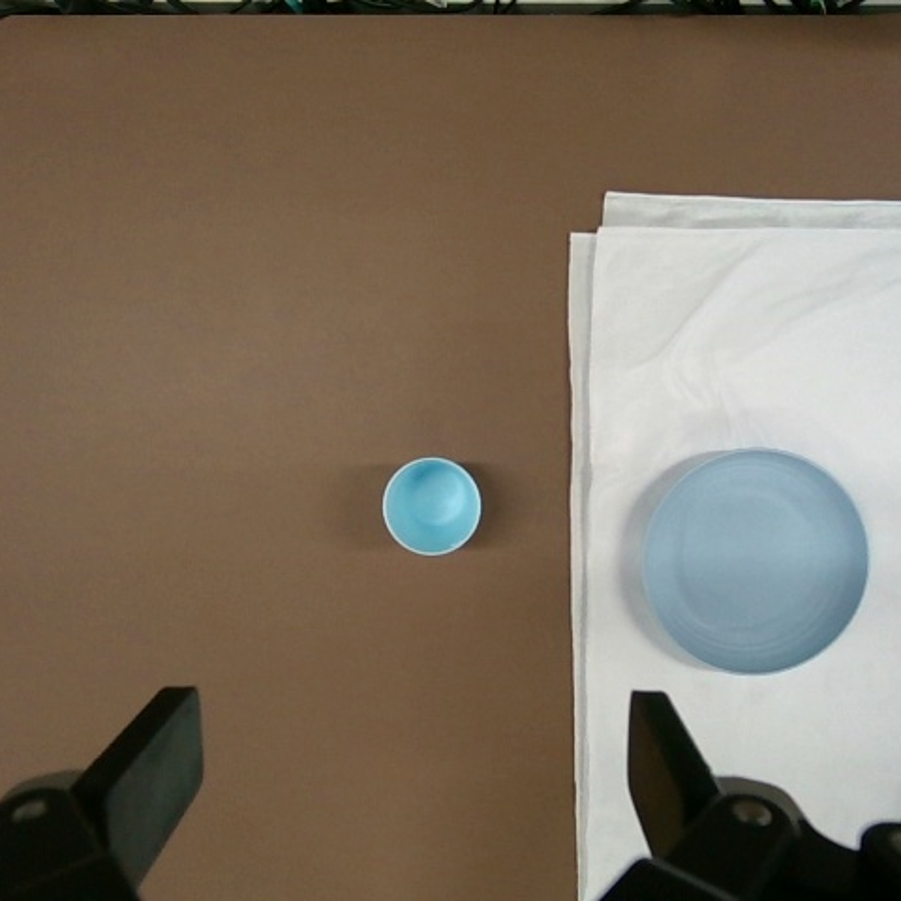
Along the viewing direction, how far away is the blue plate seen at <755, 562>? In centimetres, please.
64.2 centimetres.
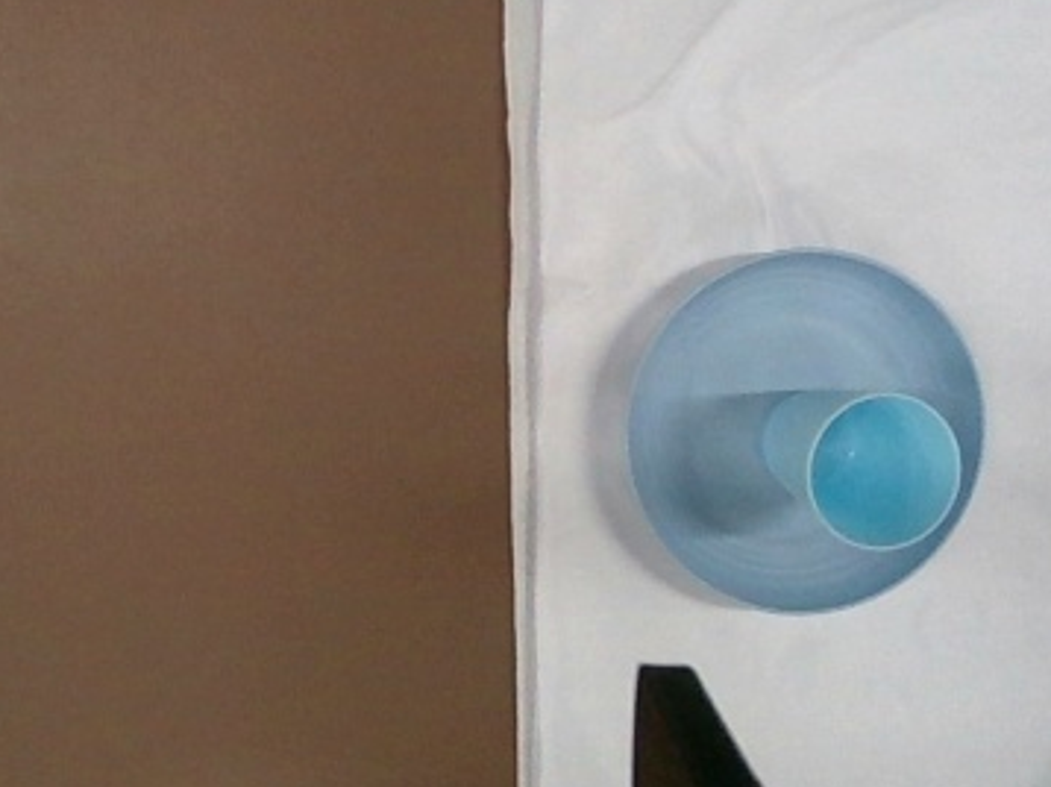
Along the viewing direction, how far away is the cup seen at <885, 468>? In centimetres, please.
58.6 centimetres.
